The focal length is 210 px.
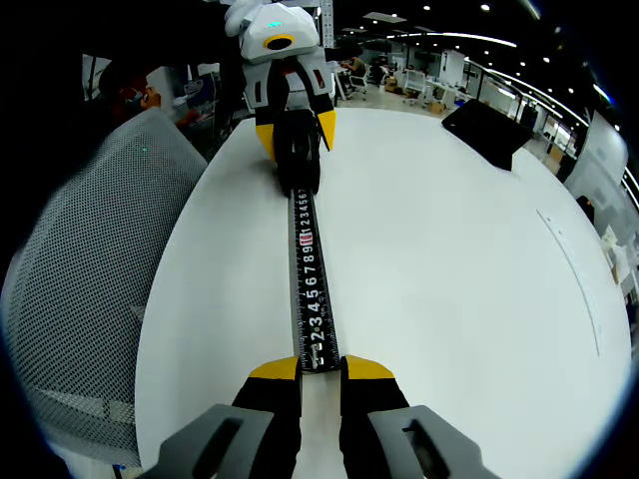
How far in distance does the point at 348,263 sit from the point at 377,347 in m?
0.072

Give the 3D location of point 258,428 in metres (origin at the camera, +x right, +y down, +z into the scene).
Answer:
(-0.018, 0.051, 0.044)

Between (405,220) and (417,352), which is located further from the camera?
(405,220)

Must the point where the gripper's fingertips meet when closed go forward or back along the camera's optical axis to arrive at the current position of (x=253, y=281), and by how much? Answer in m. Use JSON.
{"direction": "forward", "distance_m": 0.041}

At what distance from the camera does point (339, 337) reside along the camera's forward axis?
138mm

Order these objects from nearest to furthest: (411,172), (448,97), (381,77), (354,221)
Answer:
1. (354,221)
2. (411,172)
3. (448,97)
4. (381,77)

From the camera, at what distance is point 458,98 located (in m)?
2.735

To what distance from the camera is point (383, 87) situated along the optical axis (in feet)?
10.856

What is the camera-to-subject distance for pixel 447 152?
316 millimetres

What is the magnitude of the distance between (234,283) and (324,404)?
117 millimetres

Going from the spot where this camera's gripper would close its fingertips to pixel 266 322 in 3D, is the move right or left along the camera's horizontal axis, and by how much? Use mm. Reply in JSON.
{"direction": "left", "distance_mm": 45}

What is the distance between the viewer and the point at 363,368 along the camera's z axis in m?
0.086

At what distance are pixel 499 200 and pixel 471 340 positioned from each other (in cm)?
24.5

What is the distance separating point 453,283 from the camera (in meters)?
0.158

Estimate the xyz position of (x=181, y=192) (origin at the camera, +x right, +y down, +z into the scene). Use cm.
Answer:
(-21.6, -9.4, 26.5)

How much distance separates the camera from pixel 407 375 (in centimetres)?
11.8

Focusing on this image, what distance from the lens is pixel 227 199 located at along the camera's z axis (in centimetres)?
23.7

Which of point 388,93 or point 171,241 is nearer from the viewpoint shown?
point 171,241

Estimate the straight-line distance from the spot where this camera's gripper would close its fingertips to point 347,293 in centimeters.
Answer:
4.8

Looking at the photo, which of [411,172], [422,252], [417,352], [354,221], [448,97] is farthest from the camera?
[448,97]

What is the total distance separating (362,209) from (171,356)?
9.00 inches

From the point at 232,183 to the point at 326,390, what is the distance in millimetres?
264

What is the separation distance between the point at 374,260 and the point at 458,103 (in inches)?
192.24

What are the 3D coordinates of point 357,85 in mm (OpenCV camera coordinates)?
(685, -3157, 3009)

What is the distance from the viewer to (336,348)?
0.119 metres

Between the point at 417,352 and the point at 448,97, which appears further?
the point at 448,97

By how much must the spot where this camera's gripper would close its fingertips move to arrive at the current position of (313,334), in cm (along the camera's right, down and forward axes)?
(-0.9, -1.1, 0.0)
